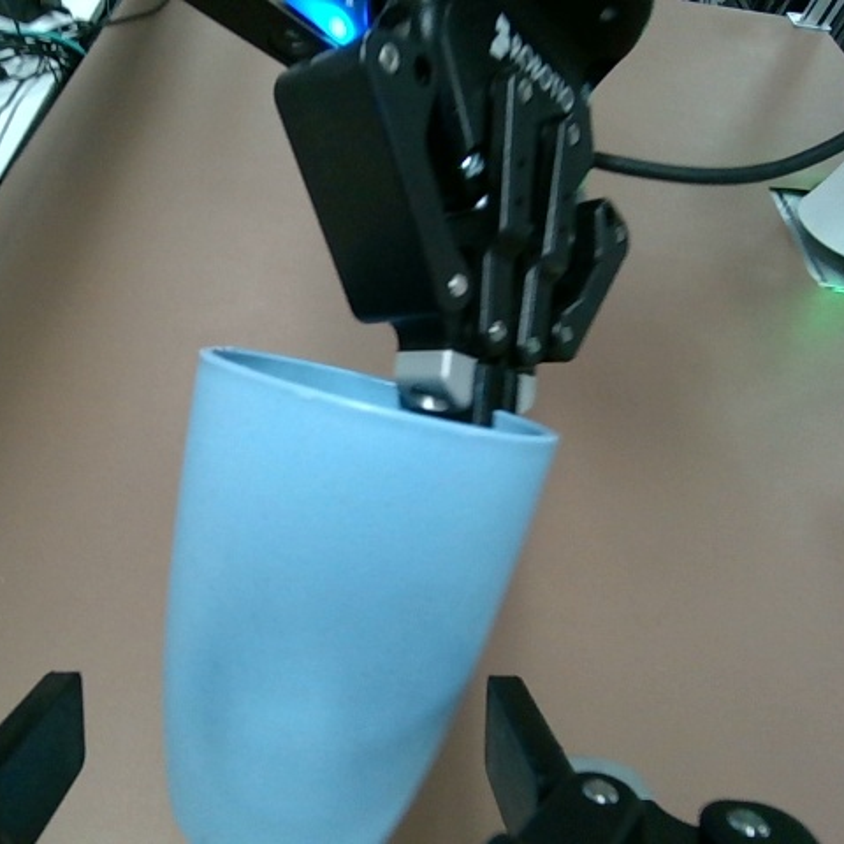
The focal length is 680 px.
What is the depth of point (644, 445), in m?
0.599
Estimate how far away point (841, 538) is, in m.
0.562
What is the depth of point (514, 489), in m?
0.187
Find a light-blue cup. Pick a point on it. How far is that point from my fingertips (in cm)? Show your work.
Where the fingertips would meet: at (288, 687), depth ≈ 16.4 cm
Light-blue cup: at (354, 526), depth ≈ 17.9 cm
Forward = object depth − fingertip depth = 17.9 − 16.4 = 1.5 cm
Right of the fingertips ≈ 1.7 cm
Down from the fingertips ≈ -3.7 cm
Distance = √(forward² + right² + down²) = √(1.5² + 1.7² + (-3.7)²) = 4.3 cm
